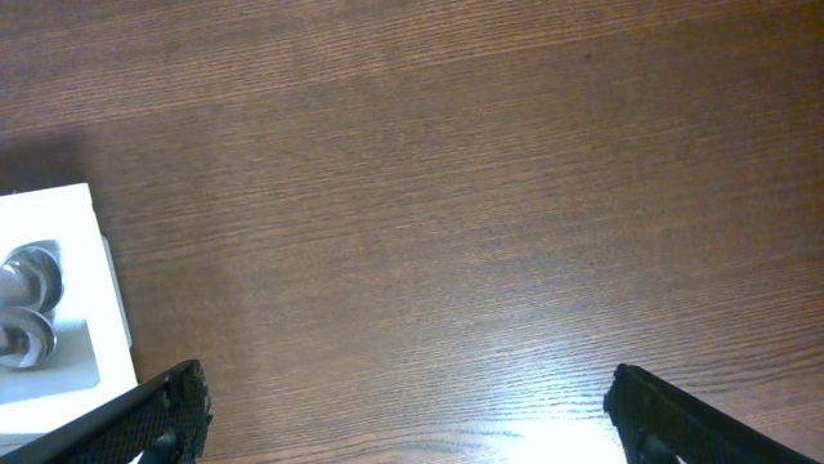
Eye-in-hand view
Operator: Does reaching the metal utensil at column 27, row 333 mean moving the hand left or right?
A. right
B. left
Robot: B
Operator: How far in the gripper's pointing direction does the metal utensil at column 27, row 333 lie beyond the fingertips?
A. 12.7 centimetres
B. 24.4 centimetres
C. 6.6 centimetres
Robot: A
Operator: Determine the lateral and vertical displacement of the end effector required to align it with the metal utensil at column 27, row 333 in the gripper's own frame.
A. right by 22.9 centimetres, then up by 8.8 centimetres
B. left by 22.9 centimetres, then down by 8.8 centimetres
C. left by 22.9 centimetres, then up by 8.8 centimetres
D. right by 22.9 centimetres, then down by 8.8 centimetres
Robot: B
